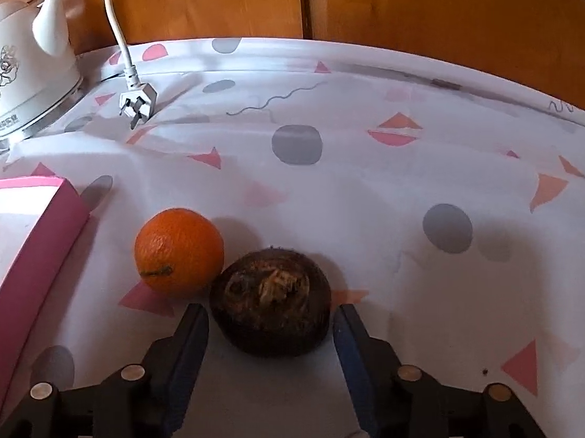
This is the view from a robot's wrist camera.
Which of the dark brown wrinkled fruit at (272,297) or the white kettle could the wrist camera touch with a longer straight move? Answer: the white kettle
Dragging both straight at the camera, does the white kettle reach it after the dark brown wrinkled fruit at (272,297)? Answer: yes
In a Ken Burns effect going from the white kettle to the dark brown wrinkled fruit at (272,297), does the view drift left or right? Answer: right
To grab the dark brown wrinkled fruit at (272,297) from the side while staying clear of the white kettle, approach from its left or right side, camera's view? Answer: right
